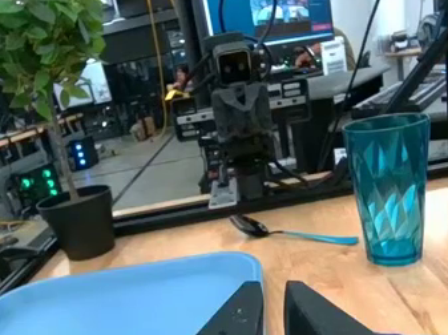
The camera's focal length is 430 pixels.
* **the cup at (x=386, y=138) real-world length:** 168 millimetres.
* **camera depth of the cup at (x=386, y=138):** 429 millimetres.
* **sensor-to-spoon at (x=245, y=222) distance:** 653 millimetres.
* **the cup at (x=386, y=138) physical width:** 72 millimetres.
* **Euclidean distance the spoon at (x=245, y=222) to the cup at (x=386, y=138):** 273 millimetres.
